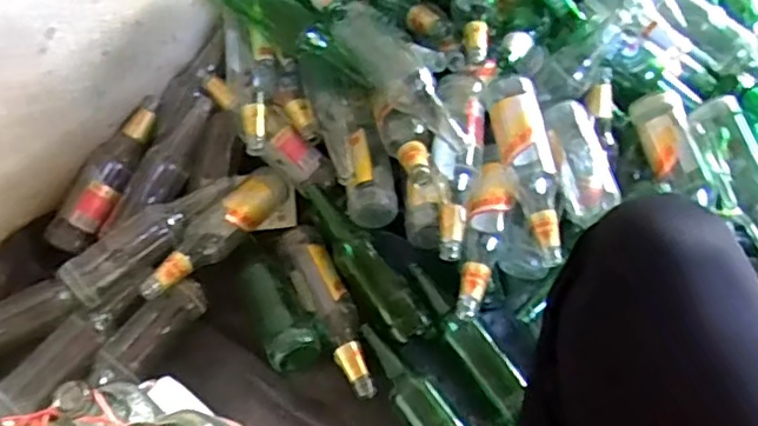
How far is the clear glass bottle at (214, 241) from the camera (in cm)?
97.4
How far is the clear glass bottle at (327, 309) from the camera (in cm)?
94.9
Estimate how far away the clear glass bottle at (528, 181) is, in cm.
91.7
